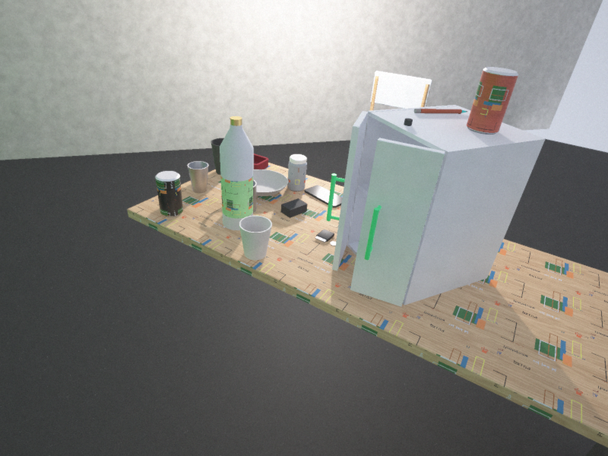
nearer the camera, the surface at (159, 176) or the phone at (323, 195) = surface at (159, 176)
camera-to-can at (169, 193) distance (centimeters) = 110.8
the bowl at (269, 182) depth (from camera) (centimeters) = 138.1
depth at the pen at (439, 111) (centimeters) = 91.9
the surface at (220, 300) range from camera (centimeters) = 196.2
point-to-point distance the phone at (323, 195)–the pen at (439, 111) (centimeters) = 50.5
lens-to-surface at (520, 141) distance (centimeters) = 78.9
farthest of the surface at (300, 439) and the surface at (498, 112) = surface at (300, 439)
